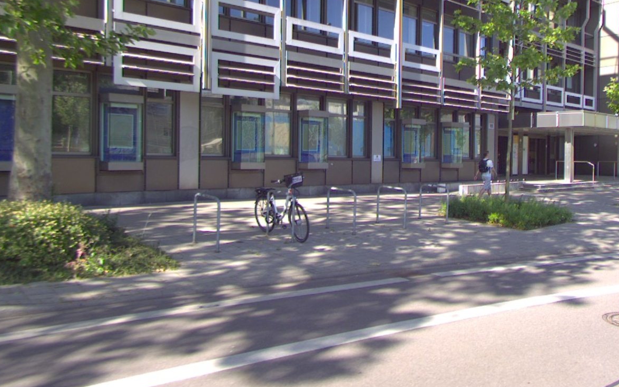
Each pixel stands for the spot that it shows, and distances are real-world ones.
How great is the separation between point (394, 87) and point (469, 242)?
9756mm

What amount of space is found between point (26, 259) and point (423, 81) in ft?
55.7

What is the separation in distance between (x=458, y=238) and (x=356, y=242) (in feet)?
7.06

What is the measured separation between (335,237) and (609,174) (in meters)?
27.4

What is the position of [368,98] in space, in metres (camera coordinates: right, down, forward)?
(2.22, -3.42, 19.35)

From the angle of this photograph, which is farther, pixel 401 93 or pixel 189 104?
pixel 401 93

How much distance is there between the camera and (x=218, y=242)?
28.2ft

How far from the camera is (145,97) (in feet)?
47.2

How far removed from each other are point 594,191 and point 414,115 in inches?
324

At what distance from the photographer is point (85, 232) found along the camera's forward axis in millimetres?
7291

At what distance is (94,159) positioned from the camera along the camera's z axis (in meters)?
13.7

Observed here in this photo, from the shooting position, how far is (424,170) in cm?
2128

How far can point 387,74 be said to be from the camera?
19.0 metres

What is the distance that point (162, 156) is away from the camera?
1475cm

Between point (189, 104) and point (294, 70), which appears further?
point (294, 70)

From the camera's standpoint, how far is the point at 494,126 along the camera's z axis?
23969mm

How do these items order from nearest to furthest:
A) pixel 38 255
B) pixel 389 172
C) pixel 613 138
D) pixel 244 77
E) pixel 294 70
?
pixel 38 255, pixel 244 77, pixel 294 70, pixel 389 172, pixel 613 138

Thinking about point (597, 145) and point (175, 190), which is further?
point (597, 145)

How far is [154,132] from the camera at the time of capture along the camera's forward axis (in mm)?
16672

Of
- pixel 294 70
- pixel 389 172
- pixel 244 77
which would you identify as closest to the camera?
pixel 244 77

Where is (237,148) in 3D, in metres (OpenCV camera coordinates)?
(-2.18, -1.33, 16.18)

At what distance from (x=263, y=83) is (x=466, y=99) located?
10.4 m

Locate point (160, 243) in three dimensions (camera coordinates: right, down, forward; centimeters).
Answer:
(-248, 80, 901)
